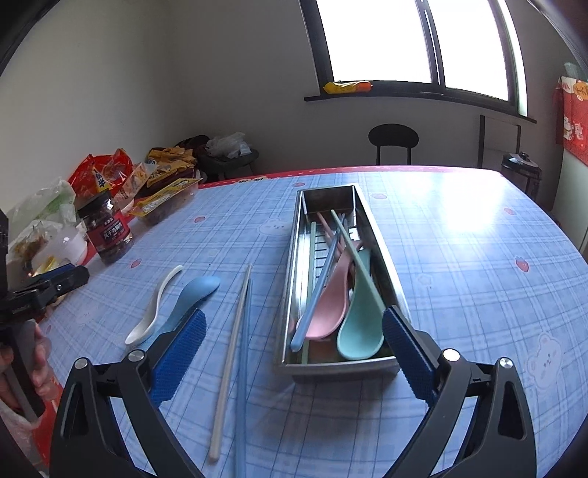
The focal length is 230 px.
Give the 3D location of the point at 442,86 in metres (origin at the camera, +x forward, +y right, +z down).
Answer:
(0.864, 0.883, -0.931)

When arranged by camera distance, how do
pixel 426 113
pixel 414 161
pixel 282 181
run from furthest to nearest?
pixel 414 161 → pixel 426 113 → pixel 282 181

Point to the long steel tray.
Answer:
(290,279)

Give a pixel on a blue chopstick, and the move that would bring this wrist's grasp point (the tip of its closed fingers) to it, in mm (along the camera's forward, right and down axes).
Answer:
(243,368), offset (43, -44, 70)

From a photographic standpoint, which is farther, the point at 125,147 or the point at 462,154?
the point at 462,154

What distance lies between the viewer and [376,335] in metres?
0.149

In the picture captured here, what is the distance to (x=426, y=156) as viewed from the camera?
41.60 inches

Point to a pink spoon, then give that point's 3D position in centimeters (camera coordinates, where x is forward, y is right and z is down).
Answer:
[331, 305], at (19.2, 3.4, 5.4)

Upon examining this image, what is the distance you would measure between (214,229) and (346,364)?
33.3 centimetres

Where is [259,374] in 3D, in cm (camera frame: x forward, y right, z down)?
(16.6, -2.7, 10.9)

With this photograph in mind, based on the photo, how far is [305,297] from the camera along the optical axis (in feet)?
0.718

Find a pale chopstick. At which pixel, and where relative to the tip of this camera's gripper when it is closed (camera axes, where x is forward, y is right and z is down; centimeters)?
(232, 353), offset (5.5, -5.6, 6.3)

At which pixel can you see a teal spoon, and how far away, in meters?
(362, 324), 0.167 meters

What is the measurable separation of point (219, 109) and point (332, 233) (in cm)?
125.6

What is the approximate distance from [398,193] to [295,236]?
24.9 centimetres

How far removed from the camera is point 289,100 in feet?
3.456

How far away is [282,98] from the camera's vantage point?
105.4cm

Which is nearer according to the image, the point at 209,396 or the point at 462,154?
the point at 209,396

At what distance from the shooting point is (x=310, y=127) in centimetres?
111.6

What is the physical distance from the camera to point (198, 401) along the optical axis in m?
0.147

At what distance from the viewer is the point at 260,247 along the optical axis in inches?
12.53
